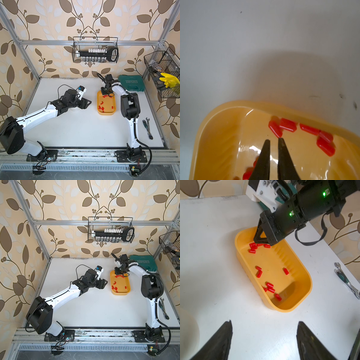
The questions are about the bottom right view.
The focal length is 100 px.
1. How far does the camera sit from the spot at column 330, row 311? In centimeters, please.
37.5 cm
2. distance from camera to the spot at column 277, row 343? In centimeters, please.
26.4 cm
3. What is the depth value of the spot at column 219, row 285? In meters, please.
0.263 m
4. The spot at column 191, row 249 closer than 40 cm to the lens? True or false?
true
